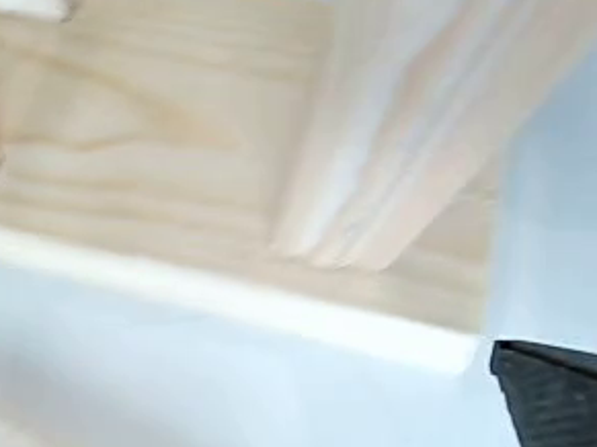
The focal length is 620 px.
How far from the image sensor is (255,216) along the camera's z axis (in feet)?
0.675

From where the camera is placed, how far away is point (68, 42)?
24.3cm

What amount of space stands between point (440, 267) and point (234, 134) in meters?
0.083

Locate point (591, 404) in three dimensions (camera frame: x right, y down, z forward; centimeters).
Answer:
(3.5, 2.2, 7.9)

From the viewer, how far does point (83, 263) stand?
0.199 meters

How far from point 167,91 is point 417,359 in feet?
0.424

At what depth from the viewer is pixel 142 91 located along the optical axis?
230mm

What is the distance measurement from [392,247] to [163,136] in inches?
3.57

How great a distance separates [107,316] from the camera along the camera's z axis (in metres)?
0.193

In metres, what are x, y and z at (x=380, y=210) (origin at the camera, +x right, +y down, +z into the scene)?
(0.021, -0.003, 0.169)

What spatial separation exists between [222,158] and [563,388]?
15.1 cm

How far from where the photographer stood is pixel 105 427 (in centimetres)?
17.3

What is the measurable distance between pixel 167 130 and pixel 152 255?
0.050 metres

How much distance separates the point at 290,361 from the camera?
0.189 metres

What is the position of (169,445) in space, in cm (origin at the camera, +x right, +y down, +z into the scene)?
(-3.8, 6.5, 17.2)

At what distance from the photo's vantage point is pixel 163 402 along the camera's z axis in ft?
0.586

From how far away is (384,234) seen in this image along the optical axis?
18.0 cm
